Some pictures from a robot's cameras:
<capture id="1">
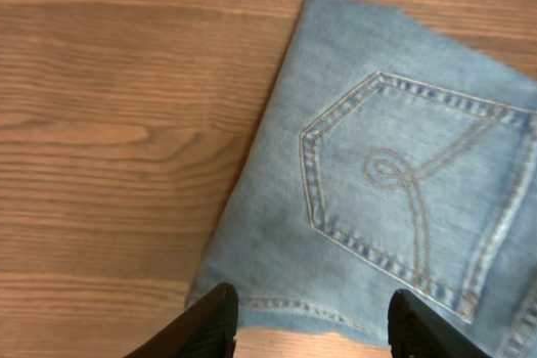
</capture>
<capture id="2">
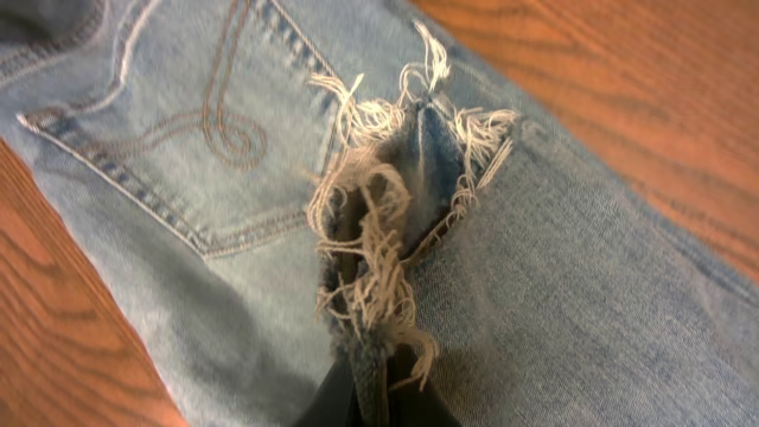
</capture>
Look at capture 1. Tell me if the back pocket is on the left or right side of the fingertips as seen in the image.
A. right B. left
A.
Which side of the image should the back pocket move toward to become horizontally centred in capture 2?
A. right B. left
A.
